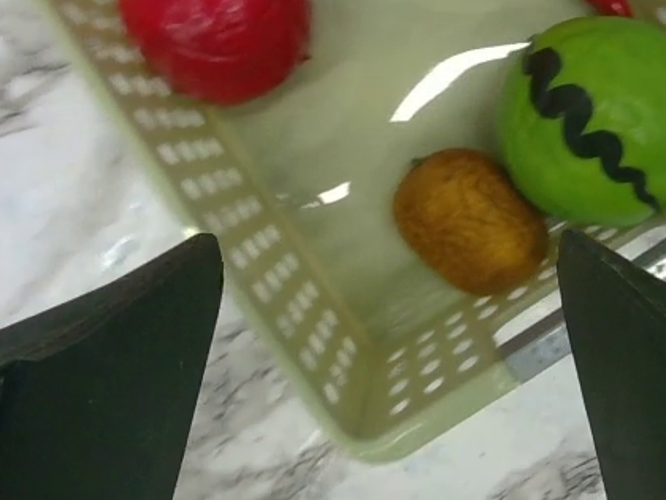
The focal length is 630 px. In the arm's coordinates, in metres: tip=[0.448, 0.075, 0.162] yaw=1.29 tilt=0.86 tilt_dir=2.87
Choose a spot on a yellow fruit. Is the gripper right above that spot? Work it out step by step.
Yellow fruit: at (463, 218)
Where the gripper would land: (401, 211)
Gap right in the picture: about 0.025 m
Gap up in the picture: about -0.002 m
Picture right, in the arm's axes = (cos(yaw), sin(yaw)) = (cos(1.29), sin(1.29)) = (0.277, 0.961)
Picture up, in the arm's axes = (-sin(yaw), cos(yaw)) = (-0.961, 0.277)
Move = gap right * picture right + gap up * picture up = 0.025 * (0.277, 0.961) + (-0.002) * (-0.961, 0.277) = (0.009, 0.023) m
Target = tip + move = (0.448, 0.075) + (0.009, 0.023) = (0.457, 0.098) m
Length of the move = sqrt(0.009^2 + 0.023^2) = 0.025 m
Lined up (within 0.02 m)? 0.025 >= 0.02, so no
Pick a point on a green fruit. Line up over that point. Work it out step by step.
Green fruit: at (604, 116)
Where the gripper would land: (401, 211)
Gap right in the picture: about 0.070 m
Gap up in the picture: about 0.035 m
Picture right, in the arm's axes = (cos(yaw), sin(yaw)) = (cos(1.29), sin(1.29)) = (0.277, 0.961)
Picture up, in the arm's axes = (-sin(yaw), cos(yaw)) = (-0.961, 0.277)
Move = gap right * picture right + gap up * picture up = 0.070 * (0.277, 0.961) + 0.035 * (-0.961, 0.277) = (-0.014, 0.077) m
Target = tip + move = (0.448, 0.075) + (-0.014, 0.077) = (0.434, 0.152) m
Length of the move = sqrt((-0.014)^2 + 0.077^2) = 0.078 m
Lined up before the move (within 0.02 m)? 0.078 >= 0.02, so no
